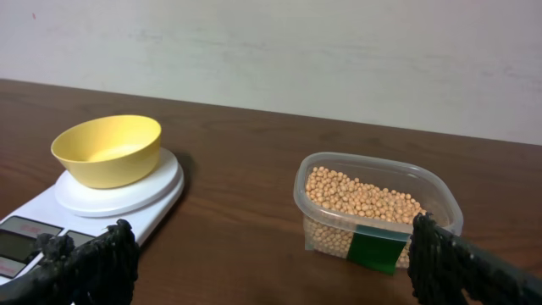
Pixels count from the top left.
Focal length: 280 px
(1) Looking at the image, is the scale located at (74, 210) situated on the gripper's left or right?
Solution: left
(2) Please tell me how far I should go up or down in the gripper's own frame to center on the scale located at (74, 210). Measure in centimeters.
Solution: down: 11.3 cm
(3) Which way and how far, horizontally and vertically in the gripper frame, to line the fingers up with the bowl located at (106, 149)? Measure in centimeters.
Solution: left: 22.3 cm / down: 8.2 cm
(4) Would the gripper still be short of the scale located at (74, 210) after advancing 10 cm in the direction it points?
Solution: yes
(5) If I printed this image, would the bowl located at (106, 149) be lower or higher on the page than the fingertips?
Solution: higher
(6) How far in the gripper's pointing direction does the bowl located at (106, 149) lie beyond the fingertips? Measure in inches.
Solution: about 10.5 in
